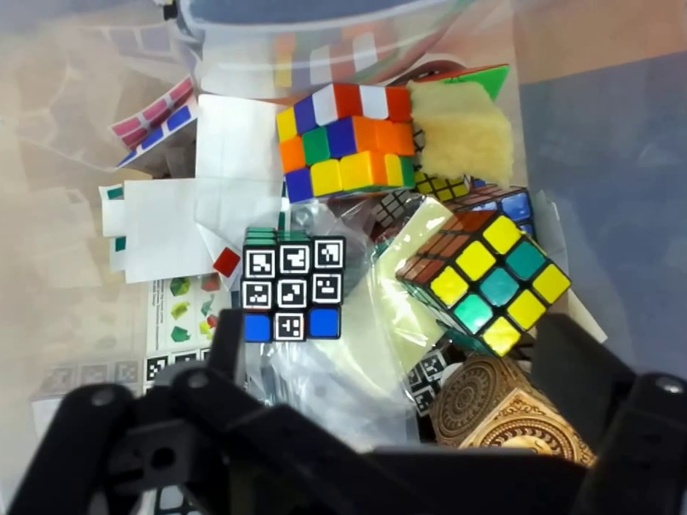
If a zoomed-in crop is centered on the scrambled cube near (343,128) and I want it on the bright puzzle cube near (480,274) instead, which way do I slide the crop, right or left?
A: left
B: right
B
If the arm is centered on the black-and-white cube near (327,281) and needs to be centered on the bright puzzle cube near (480,274), does it move right or left in the camera view?
A: left
B: right
B
Pushing a blind up over this picture from the bottom, which disappears first: the scrambled cube near (343,128) or the bright puzzle cube near (480,274)?
A: the scrambled cube
B: the bright puzzle cube
B
